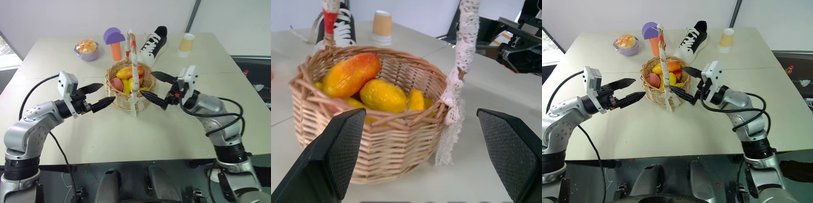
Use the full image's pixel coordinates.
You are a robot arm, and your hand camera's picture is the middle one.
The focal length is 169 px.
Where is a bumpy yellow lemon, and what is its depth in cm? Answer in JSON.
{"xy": [383, 95], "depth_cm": 23.2}
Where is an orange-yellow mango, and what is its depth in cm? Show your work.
Pixel: (351, 74)
Endpoints: (340, 61), (362, 86)
Span in the image = sqrt((362 - 340)^2 + (86 - 61)^2) = 33 px
Actual span: about 4.4 cm
Distance from the camera = focal length * actual span / span in the image = 169 * 4.4 / 33 = 22.5 cm
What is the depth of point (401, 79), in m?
0.302
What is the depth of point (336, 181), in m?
0.065
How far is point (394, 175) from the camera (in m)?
0.191
